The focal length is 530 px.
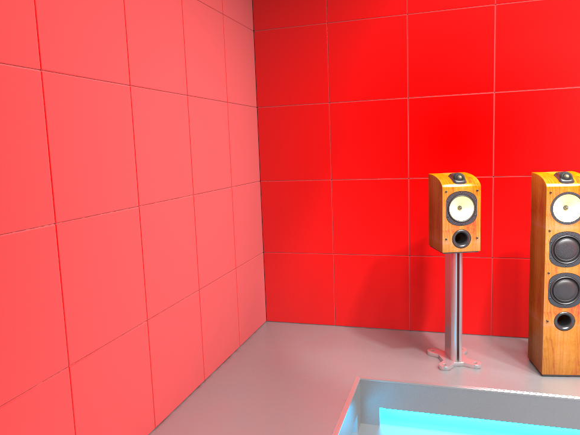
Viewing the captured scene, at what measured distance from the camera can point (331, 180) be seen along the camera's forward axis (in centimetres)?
352

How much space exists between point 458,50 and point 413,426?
216cm

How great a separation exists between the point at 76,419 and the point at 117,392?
0.79ft

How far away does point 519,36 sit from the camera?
308 cm

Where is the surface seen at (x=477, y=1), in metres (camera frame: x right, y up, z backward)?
(1.10, 1.26, -3.12)

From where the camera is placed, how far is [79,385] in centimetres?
189

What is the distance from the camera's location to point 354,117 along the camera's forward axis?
342 cm

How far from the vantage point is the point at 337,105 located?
3.44m

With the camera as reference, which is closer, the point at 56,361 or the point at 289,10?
the point at 56,361

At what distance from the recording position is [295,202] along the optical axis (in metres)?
3.61

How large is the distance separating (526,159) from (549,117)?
0.27m

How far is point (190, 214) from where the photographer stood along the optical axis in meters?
2.68

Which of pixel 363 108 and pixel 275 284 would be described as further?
pixel 275 284

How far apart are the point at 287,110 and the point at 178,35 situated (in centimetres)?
112

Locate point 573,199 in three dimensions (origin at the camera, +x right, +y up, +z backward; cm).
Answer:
(140, 9, -263)

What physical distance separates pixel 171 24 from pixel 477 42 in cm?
179

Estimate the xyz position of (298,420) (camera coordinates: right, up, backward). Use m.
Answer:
(0.04, -0.92, -2.40)

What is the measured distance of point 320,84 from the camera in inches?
136

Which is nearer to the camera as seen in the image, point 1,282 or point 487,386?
point 1,282

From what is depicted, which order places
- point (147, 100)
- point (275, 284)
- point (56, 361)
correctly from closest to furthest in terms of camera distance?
point (56, 361) → point (147, 100) → point (275, 284)

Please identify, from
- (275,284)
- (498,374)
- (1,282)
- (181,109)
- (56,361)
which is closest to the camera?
(1,282)

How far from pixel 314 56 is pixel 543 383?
2.31 meters

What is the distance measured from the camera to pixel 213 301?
116 inches
